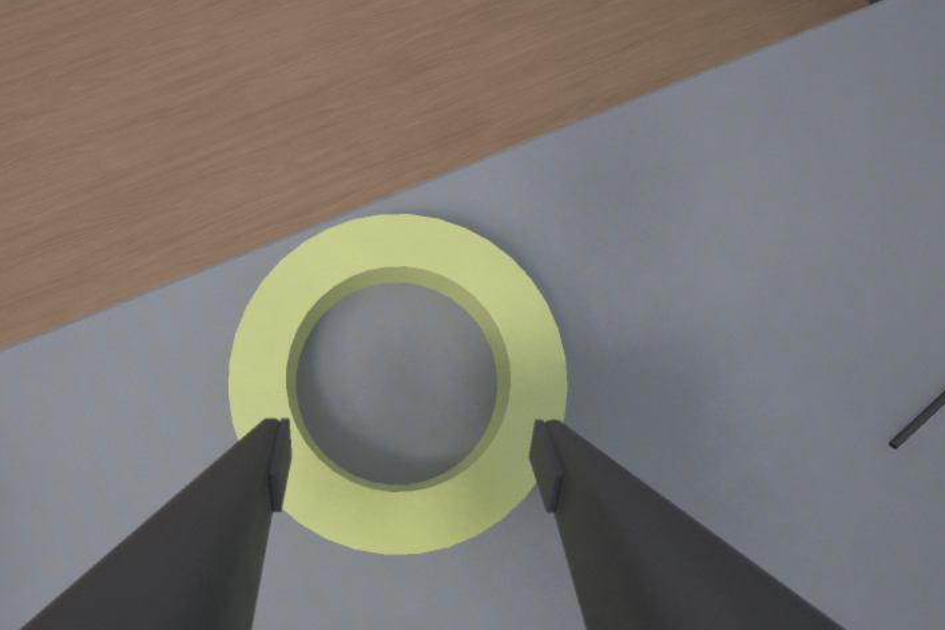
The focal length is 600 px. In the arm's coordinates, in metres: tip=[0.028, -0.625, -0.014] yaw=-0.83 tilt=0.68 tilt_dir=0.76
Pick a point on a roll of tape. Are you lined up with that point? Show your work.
Roll of tape: at (508, 337)
Spot straight below the gripper: (400, 433)
Gap right in the picture ≈ 0.035 m
Gap up in the picture ≈ 0.033 m
Picture right, in the arm's axes = (cos(yaw), sin(yaw)) = (cos(-0.83), sin(-0.83)) = (0.675, -0.738)
Picture up, in the arm's axes = (-sin(yaw), cos(yaw)) = (0.738, 0.675)
Move = gap right × picture right + gap up × picture up = 0.035 × (0.675, -0.738) + 0.033 × (0.738, 0.675) = (0.048, -0.004) m
Goal = tip + move = (0.028, -0.625) + (0.048, -0.004) = (0.076, -0.629) m
Distance to move = √(0.048² + (-0.004)²) = 0.048 m
Lined up (within 0.02 m)? 0.048 ≥ 0.02, so no
